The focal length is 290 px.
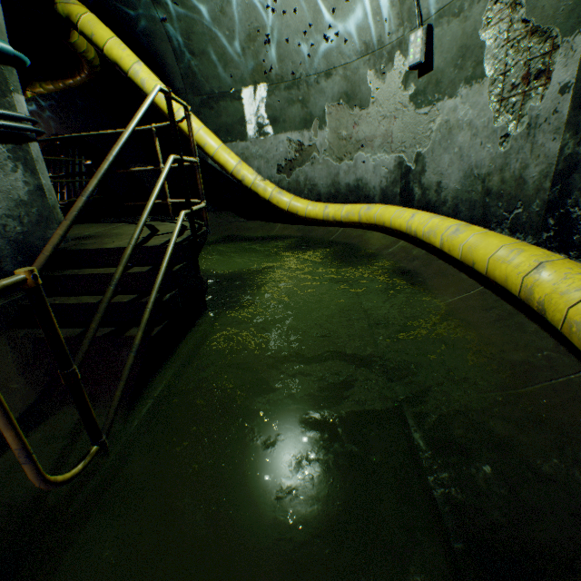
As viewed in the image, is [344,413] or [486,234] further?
[486,234]

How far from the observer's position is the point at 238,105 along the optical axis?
6.44 metres

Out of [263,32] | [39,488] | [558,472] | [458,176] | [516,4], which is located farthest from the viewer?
[263,32]

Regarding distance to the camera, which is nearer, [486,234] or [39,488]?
[39,488]

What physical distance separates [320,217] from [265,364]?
171 inches

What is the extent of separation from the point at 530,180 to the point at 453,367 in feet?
6.38

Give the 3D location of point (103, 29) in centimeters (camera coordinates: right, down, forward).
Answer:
(-329, -458, 509)

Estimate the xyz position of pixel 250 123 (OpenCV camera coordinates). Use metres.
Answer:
(-0.91, -3.76, 6.55)

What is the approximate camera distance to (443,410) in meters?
1.75

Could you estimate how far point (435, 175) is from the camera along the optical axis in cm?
419

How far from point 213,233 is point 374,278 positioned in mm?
4587

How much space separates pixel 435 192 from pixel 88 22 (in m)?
6.49

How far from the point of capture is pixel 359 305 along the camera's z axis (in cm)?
349

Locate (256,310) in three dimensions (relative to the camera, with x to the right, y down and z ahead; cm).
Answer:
(-42, 24, 356)

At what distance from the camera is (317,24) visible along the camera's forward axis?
4.98 metres

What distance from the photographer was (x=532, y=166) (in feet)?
8.59

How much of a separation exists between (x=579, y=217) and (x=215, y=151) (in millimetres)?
5833

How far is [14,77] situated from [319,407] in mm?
3784

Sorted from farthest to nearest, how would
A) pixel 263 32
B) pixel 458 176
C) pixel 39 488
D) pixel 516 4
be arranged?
pixel 263 32 > pixel 458 176 > pixel 516 4 > pixel 39 488

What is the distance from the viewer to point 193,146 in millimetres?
3197

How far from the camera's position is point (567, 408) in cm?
157

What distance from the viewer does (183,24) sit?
552cm

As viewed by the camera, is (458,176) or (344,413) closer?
(344,413)
